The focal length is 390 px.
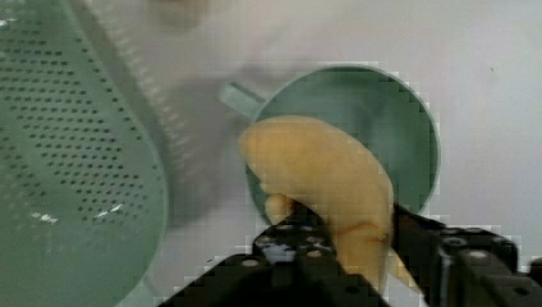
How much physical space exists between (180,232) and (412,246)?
194 millimetres

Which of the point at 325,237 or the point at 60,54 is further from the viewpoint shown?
the point at 60,54

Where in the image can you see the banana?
(326, 186)

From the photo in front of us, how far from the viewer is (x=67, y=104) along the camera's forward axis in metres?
0.306

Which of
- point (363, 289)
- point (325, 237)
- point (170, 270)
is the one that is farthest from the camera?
point (170, 270)

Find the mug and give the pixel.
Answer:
(409, 134)

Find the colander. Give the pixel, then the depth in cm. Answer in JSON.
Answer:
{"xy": [70, 173], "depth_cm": 30.7}

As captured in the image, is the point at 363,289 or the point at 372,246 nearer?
the point at 363,289

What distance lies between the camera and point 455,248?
0.401ft

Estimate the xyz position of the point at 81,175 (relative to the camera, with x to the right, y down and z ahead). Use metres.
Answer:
(-0.152, 0.019, 0.306)

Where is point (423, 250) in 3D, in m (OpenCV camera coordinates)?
(0.053, 0.035, 0.141)

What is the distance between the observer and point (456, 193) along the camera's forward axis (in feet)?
0.979

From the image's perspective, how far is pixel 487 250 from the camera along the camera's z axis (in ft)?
0.398

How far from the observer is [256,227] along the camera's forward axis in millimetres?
300

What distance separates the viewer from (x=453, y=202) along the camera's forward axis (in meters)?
0.298

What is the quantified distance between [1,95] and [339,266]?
12.05 inches

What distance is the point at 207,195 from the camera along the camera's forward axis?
0.998 feet

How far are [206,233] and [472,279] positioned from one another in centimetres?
22.1

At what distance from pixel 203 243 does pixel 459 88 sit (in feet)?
0.760

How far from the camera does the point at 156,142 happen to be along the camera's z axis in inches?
12.13
